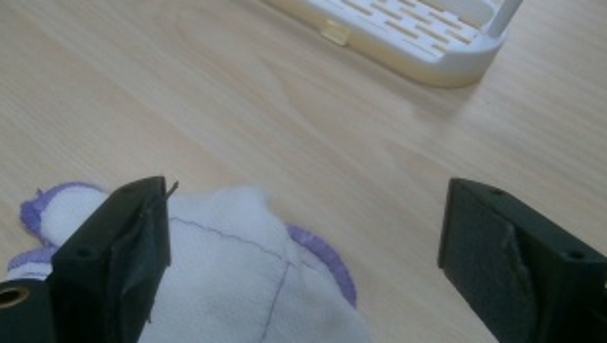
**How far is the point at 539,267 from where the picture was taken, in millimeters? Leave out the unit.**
74

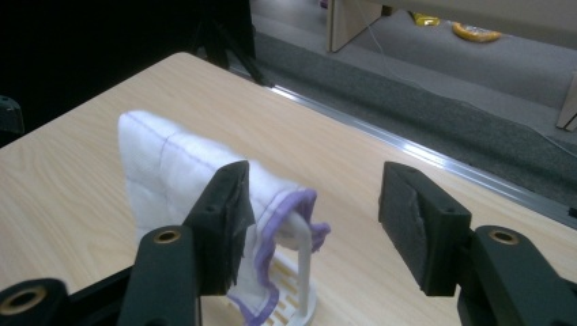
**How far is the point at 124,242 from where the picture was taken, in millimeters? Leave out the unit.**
357

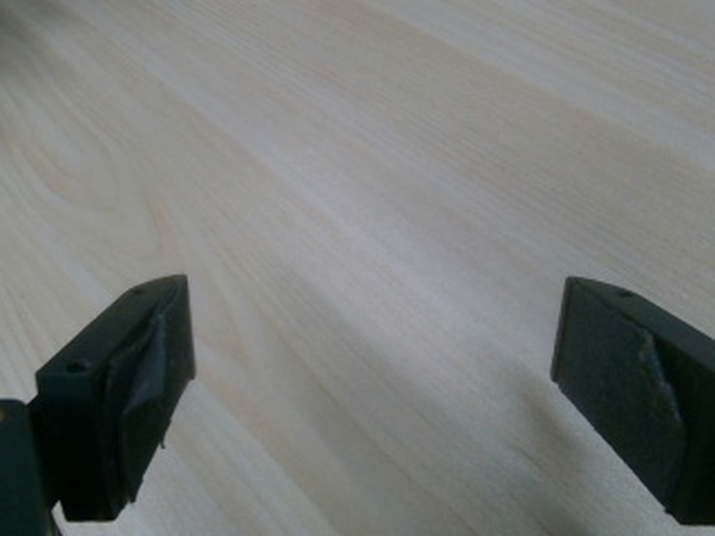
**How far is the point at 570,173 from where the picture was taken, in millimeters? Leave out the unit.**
146

